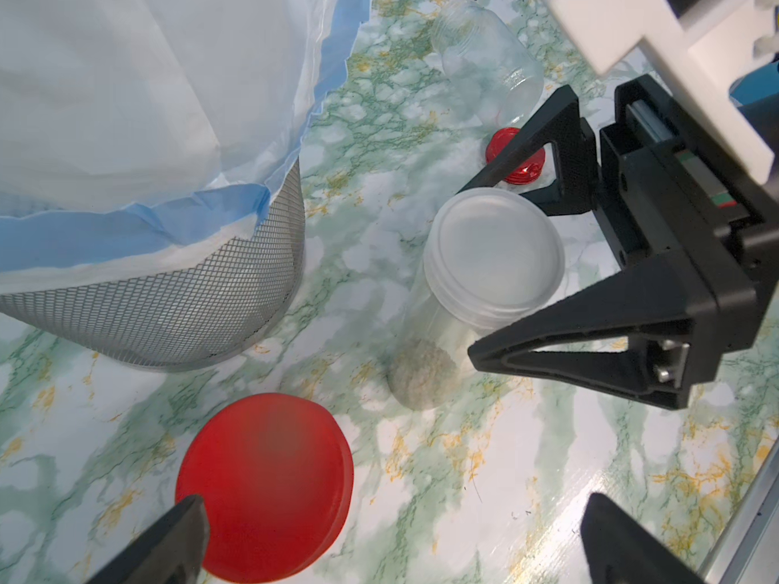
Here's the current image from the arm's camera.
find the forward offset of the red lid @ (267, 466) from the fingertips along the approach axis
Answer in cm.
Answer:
4.9
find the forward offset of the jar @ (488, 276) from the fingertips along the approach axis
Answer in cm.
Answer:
7.9
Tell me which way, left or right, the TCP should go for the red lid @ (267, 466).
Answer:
left
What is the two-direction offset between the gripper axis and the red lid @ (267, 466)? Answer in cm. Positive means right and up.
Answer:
[-4.9, -4.1]
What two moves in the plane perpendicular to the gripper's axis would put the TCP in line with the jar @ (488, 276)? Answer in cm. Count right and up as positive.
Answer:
[4.1, 2.5]
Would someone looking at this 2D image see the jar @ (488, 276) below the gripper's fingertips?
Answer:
no
